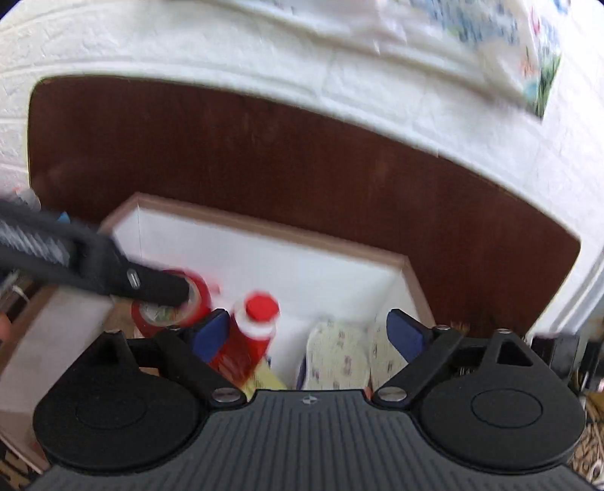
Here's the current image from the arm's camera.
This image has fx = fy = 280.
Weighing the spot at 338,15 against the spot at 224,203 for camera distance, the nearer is the spot at 338,15.
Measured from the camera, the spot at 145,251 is 27.7 cm away.
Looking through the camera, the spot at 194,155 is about 24.2 cm away.
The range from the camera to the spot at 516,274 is 32.8 cm.
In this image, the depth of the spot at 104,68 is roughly 19.8 cm.
